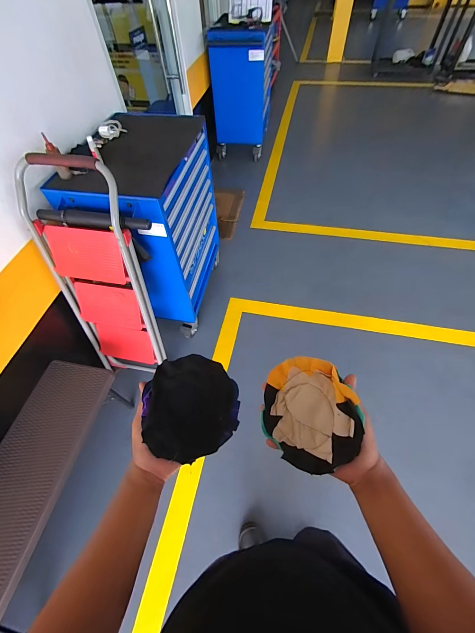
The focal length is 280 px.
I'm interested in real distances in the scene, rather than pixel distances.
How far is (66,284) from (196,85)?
6.427 feet

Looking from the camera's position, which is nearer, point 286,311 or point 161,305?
point 161,305

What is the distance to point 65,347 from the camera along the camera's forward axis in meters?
1.23

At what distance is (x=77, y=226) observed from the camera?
0.99 meters

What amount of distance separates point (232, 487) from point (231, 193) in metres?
2.19

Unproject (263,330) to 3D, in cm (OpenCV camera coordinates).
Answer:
(16.2, 8.5, 173.3)

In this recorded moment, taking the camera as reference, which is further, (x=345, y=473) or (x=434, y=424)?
(x=434, y=424)

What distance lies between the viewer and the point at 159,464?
40.5cm

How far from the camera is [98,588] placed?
315 mm

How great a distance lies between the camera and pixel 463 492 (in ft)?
4.27

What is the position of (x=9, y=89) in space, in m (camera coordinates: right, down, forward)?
(-0.774, -0.772, 0.937)

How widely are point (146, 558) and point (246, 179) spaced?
8.779 ft

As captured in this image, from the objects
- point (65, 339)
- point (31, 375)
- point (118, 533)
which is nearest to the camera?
point (118, 533)

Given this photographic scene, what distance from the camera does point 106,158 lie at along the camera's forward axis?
1.07 meters

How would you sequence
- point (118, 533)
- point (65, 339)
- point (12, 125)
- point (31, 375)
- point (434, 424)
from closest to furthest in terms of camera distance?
point (118, 533), point (12, 125), point (31, 375), point (65, 339), point (434, 424)

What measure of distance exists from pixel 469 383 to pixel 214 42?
2.81m

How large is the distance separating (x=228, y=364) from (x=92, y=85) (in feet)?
4.72

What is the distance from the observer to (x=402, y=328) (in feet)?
5.29

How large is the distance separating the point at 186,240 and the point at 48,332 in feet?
2.28

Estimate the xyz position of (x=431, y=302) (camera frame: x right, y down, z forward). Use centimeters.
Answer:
(142.7, -10.7, 203.3)

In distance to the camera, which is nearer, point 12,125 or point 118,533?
point 118,533

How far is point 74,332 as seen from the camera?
1.25m

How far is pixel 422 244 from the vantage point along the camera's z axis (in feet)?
6.65
